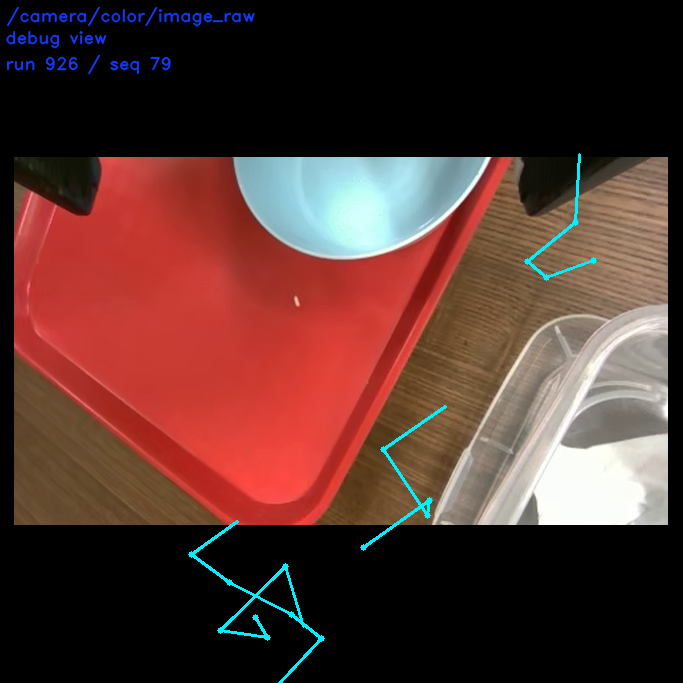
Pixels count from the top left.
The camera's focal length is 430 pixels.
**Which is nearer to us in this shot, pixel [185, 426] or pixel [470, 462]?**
Pixel [470, 462].

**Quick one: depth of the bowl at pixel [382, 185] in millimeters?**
Roughly 229mm.

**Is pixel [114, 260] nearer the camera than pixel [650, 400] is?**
No.

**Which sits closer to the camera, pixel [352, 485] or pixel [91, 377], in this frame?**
Pixel [352, 485].

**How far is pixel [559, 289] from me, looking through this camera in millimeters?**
Roughly 208mm.

